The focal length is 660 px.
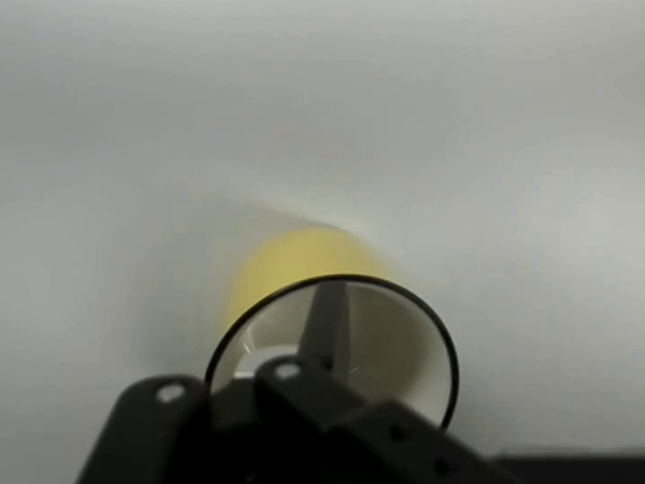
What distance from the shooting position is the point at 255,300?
0.232 m

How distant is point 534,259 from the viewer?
0.327 meters

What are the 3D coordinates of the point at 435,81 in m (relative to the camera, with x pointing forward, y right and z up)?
(0.292, 0.051, 0.073)

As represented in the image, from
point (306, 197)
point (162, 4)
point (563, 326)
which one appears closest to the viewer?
point (162, 4)

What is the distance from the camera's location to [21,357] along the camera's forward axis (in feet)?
1.005

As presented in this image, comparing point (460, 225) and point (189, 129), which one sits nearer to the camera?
point (189, 129)

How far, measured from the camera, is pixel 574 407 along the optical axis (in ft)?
1.175

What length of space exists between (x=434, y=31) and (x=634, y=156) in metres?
0.124

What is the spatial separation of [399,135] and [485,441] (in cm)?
17.8

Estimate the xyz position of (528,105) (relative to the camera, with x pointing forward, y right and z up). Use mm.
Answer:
(301, 98, 65)

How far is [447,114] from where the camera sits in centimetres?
29.8

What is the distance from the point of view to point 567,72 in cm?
29.9

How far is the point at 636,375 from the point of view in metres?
0.358

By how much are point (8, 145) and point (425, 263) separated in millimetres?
185

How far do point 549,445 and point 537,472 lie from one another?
0.304 m

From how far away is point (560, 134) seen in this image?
30.8 cm

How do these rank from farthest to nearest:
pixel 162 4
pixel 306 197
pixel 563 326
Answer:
pixel 563 326 > pixel 306 197 > pixel 162 4

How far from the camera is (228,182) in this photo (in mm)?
294

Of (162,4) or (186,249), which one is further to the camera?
(186,249)

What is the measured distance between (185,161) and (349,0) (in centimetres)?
9.8

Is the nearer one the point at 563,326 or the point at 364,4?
the point at 364,4

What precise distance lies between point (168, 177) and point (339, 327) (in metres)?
0.175

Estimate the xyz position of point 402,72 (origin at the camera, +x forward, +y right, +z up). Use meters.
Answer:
(0.289, 0.036, 0.076)
